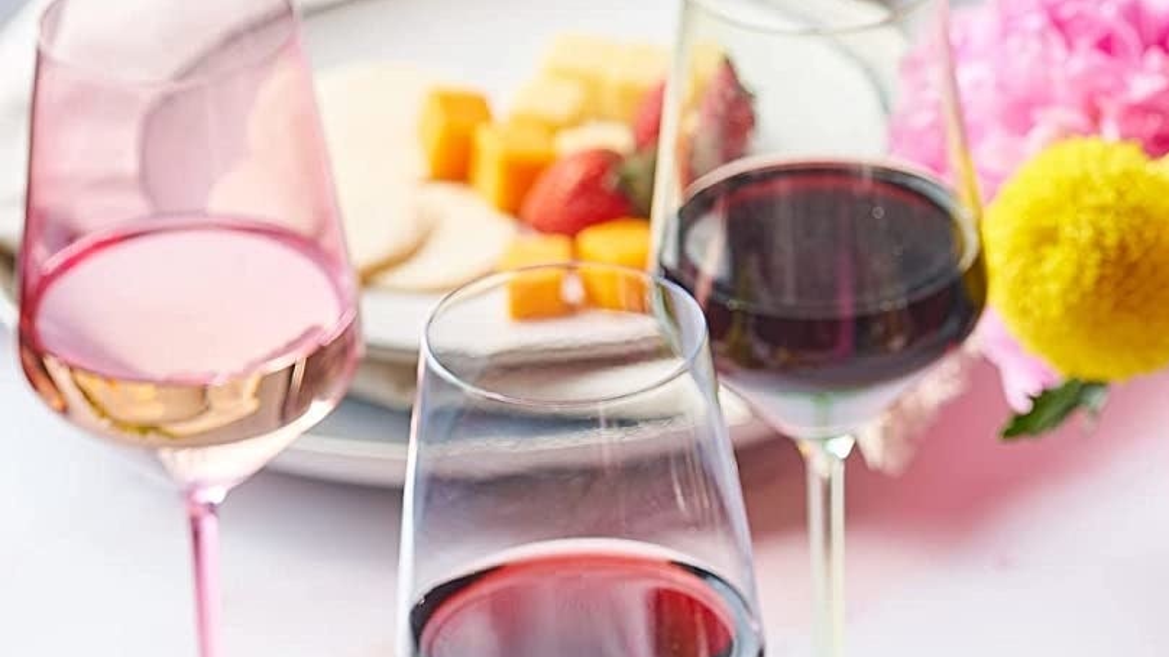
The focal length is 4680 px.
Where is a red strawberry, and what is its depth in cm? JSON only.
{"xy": [576, 193], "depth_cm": 136.1}
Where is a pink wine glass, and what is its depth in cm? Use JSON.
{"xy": [193, 337], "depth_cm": 115.5}
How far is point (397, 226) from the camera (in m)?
1.352
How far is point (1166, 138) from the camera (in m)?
1.209
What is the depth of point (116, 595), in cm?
129.0
